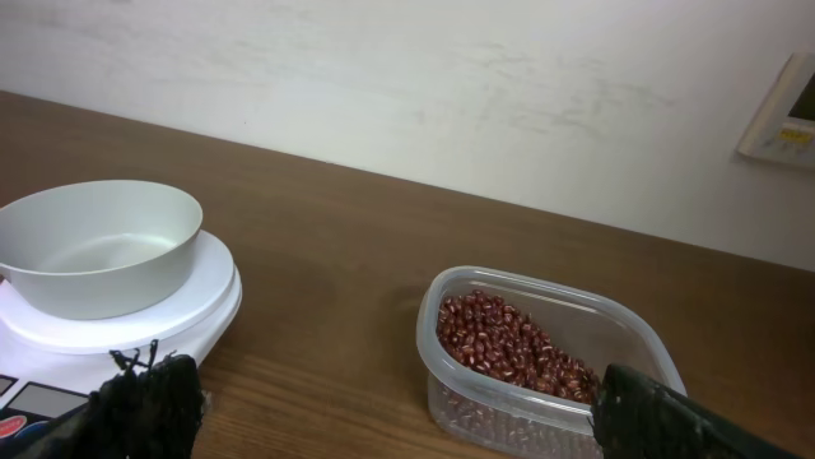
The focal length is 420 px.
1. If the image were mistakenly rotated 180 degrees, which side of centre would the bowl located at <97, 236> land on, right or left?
right
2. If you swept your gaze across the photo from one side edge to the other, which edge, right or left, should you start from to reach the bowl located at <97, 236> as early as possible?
left
